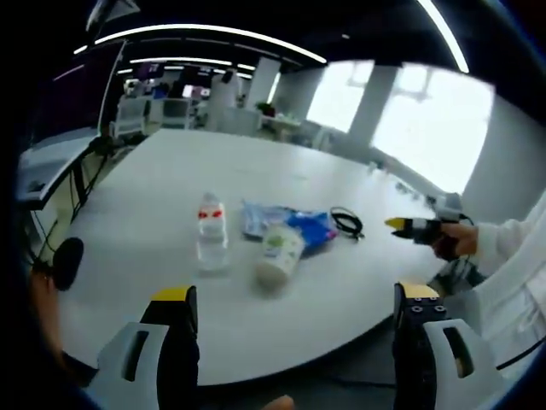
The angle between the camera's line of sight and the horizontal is 30 deg.
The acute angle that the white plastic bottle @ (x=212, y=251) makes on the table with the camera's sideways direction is 75 deg.
